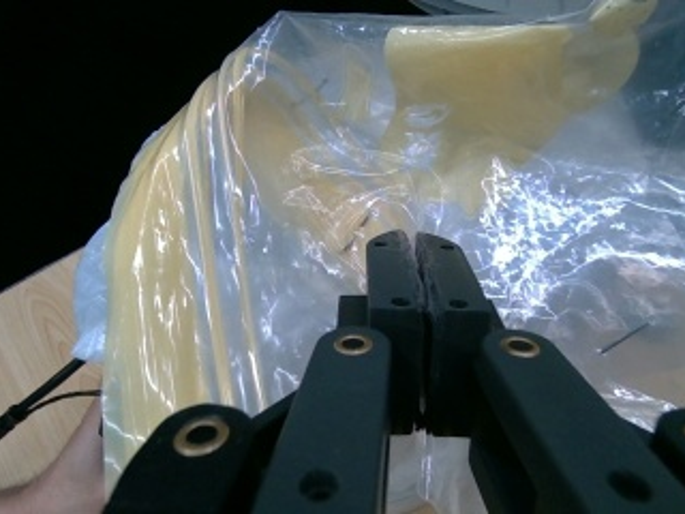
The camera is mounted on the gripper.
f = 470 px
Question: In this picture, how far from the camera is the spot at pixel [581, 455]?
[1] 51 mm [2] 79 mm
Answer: [1] 51 mm

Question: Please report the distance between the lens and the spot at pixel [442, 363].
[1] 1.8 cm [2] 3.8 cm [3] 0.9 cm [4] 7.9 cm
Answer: [4] 7.9 cm

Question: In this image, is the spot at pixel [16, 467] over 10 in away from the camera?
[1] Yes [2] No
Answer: [1] Yes

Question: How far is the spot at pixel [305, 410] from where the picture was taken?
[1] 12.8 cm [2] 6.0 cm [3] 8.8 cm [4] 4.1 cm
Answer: [2] 6.0 cm

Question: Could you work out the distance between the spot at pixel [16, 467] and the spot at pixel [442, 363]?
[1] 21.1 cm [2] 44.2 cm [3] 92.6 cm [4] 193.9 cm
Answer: [2] 44.2 cm

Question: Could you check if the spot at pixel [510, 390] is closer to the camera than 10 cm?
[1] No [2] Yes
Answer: [2] Yes

